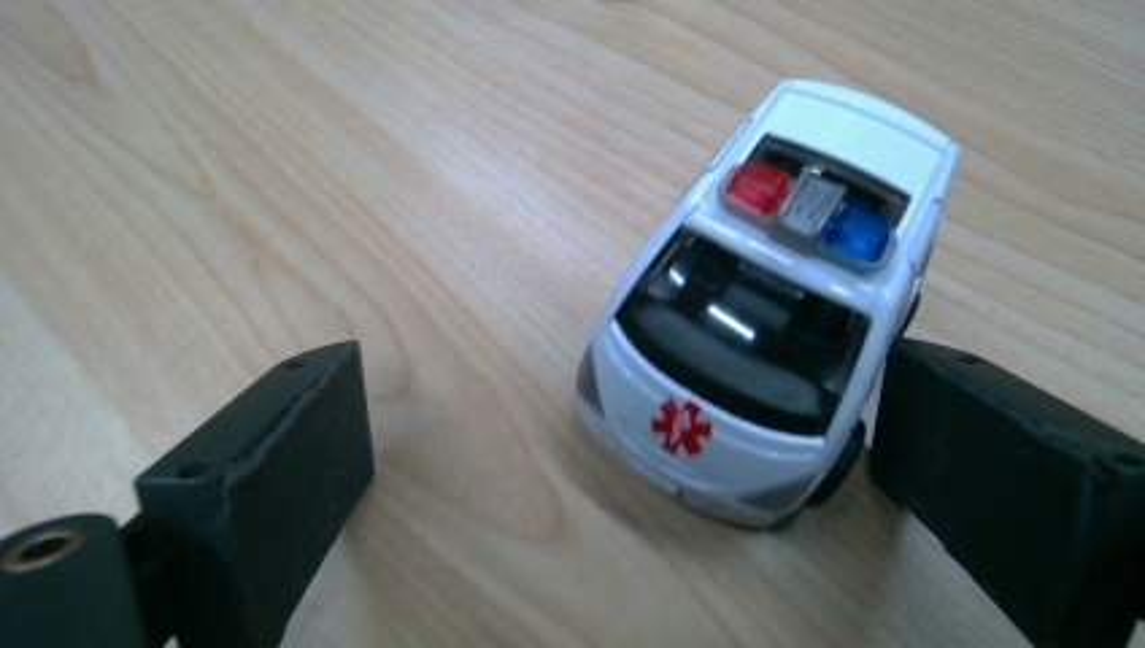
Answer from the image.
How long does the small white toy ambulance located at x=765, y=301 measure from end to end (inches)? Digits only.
2.6
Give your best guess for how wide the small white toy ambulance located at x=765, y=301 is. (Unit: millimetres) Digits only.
34
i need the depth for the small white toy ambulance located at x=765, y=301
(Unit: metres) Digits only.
0.080
